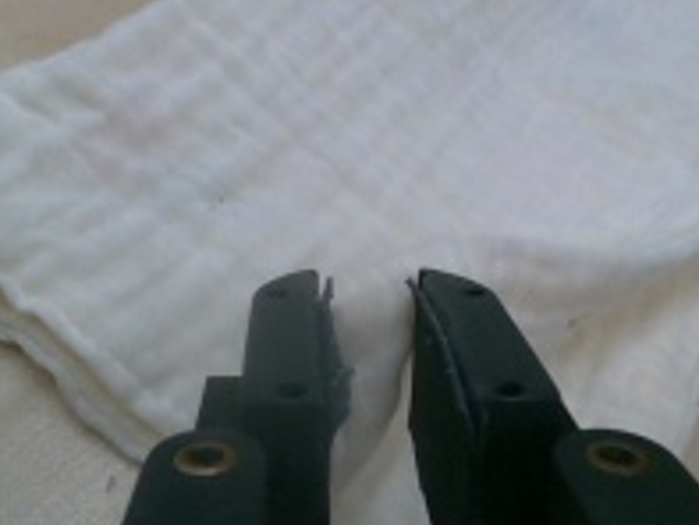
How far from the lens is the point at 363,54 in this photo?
0.573 ft

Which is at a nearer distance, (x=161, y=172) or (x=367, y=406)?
(x=367, y=406)

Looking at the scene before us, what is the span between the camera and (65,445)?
4.67 inches

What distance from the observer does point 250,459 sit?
0.223 feet

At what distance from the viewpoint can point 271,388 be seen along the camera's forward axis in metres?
0.077

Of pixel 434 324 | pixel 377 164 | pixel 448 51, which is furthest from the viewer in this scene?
pixel 448 51

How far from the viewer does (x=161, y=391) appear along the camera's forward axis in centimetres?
10.9

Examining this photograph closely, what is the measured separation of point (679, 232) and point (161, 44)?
11.6 cm

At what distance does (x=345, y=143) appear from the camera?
0.163 metres

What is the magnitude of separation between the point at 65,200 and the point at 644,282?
0.383 feet

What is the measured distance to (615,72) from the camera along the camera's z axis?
0.671ft

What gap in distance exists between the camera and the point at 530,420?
7.5cm

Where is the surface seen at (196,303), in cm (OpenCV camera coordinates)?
(-2.4, 0.6, 12.1)

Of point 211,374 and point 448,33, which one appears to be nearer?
point 211,374

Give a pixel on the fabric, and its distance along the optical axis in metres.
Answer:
[395,90], 0.175 metres

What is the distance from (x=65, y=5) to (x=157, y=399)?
106 millimetres

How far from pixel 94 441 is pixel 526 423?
7.4cm

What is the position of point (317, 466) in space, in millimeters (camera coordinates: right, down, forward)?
(-3, 20, 74)
